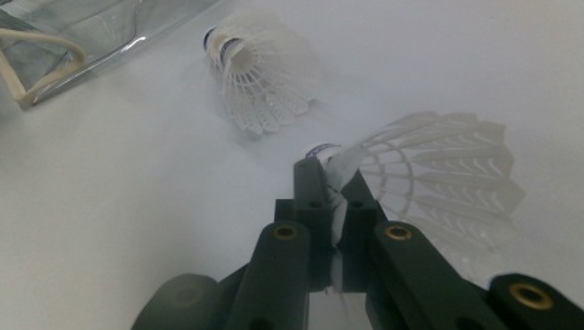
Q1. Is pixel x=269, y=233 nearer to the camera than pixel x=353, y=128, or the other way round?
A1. pixel x=269, y=233

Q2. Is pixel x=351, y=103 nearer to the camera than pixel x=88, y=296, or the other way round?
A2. pixel x=88, y=296

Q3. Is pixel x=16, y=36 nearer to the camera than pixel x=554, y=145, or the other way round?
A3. pixel x=554, y=145

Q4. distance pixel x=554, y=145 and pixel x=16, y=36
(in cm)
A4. 35.1cm

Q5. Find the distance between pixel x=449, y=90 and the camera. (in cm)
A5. 19.5cm

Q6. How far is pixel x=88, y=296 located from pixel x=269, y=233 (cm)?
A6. 14.6cm

